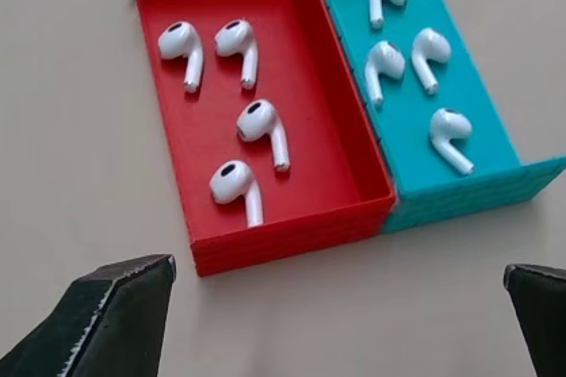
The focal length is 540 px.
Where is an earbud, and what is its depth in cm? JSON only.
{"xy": [180, 41], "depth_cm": 22.3}
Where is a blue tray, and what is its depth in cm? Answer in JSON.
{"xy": [409, 114], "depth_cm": 23.5}
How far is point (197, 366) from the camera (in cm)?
18.3
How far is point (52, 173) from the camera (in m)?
0.207
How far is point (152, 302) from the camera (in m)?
0.087
